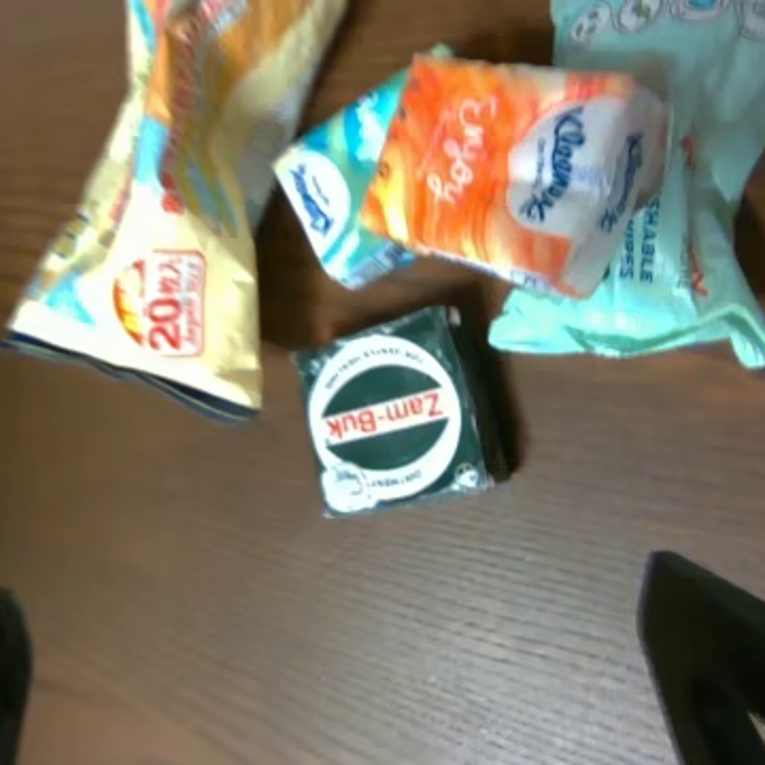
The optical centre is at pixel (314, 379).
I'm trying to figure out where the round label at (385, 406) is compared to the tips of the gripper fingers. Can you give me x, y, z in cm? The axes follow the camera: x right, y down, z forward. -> [2.5, -2.6, 14.1]
